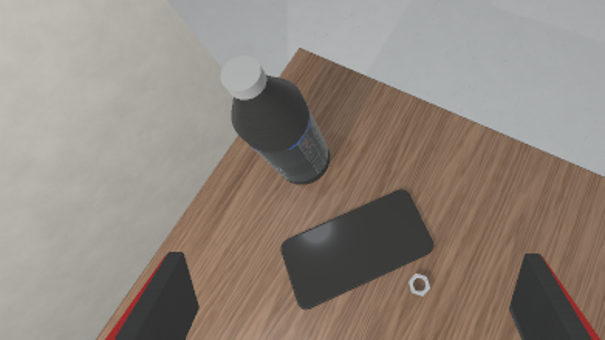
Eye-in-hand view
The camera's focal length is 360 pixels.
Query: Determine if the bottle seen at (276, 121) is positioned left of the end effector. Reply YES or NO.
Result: YES
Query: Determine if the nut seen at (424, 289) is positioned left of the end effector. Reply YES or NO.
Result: NO
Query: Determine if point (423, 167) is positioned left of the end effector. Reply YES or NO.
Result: NO
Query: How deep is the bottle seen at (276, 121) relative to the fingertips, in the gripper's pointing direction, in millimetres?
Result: about 186 millimetres
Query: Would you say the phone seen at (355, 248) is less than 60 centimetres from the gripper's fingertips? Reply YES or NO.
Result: YES
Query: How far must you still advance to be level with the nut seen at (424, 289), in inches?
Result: about 6.9 inches
